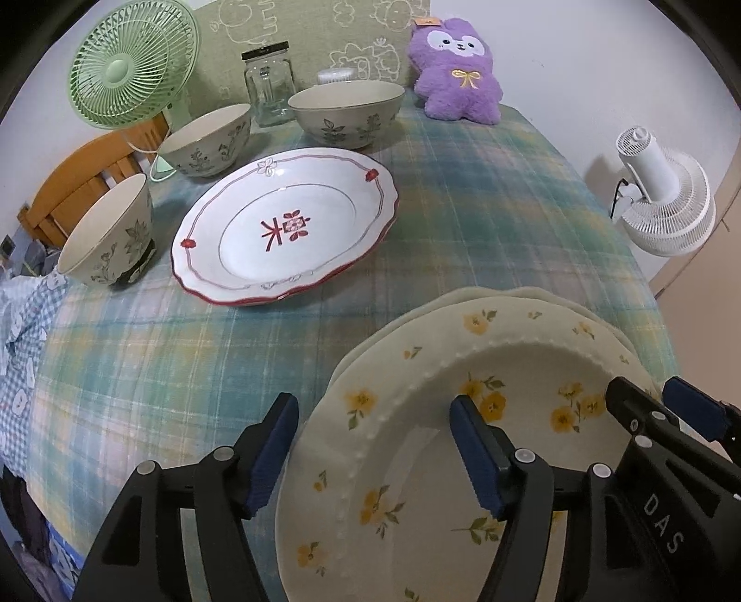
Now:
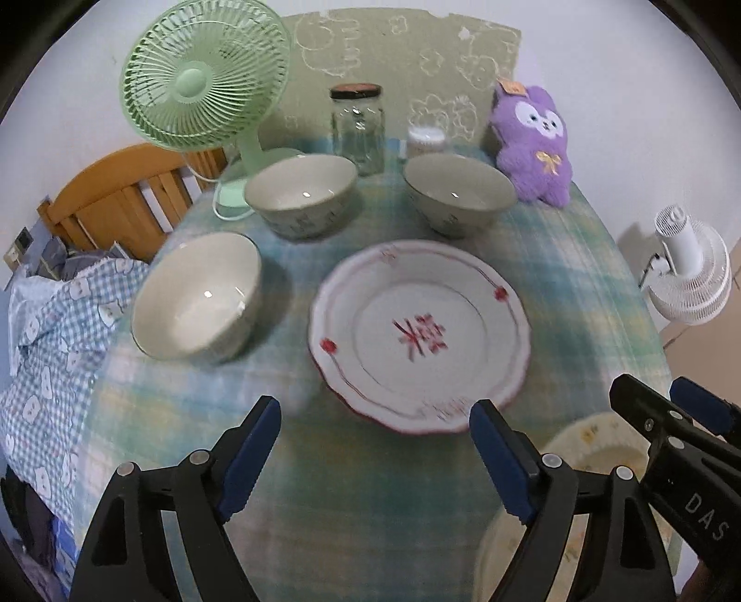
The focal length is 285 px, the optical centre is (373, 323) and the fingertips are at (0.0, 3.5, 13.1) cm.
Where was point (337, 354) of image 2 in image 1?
[193, 249]
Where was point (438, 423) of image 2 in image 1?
[259, 292]
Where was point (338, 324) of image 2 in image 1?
[204, 229]
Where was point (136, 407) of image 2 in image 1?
[69, 342]
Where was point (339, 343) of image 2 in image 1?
[199, 242]
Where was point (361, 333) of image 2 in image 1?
[227, 236]
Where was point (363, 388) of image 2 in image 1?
[202, 270]
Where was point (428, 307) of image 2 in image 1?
[298, 204]
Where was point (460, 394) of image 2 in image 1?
[303, 269]
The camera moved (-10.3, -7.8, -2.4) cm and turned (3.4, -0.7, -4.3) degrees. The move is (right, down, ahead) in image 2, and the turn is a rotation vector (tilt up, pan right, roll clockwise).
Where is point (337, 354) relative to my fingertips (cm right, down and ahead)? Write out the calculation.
Match in image 1: (193, 249)
Lens distortion: too large to triangulate
Estimated depth ≈ 20.7 cm
Right of the camera = (x − centre x) × depth / focal length = (337 − 373) × 20.7 / 285 = -2.6 cm
Down from the camera = (y − centre y) × depth / focal length = (354 − 323) × 20.7 / 285 = 2.3 cm
Offset = (right, down, depth) − fingertips = (-2.6, 2.3, 20.7) − (0.0, 3.5, 13.1) = (-2.6, -1.2, 7.6) cm
Would the fingertips close on that exact spot? no
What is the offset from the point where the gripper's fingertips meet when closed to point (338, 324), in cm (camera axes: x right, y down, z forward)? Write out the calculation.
Match in image 1: (204, 229)
Lens distortion: too large to triangulate
Estimated depth ≈ 22.7 cm
Right of the camera = (x − centre x) × depth / focal length = (338 − 373) × 22.7 / 285 = -2.8 cm
Down from the camera = (y − centre y) × depth / focal length = (324 − 323) × 22.7 / 285 = 0.1 cm
Offset = (right, down, depth) − fingertips = (-2.8, 0.1, 22.7) − (0.0, 3.5, 13.1) = (-2.8, -3.4, 9.6) cm
Would the fingertips close on that exact spot? no
